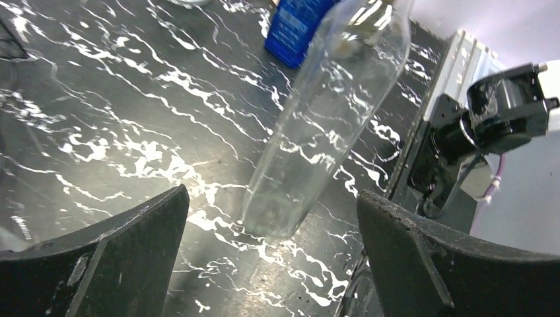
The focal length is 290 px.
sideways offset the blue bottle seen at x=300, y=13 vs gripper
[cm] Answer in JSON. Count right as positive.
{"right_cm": 3.3}
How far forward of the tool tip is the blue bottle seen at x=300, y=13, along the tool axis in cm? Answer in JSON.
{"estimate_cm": 27.9}
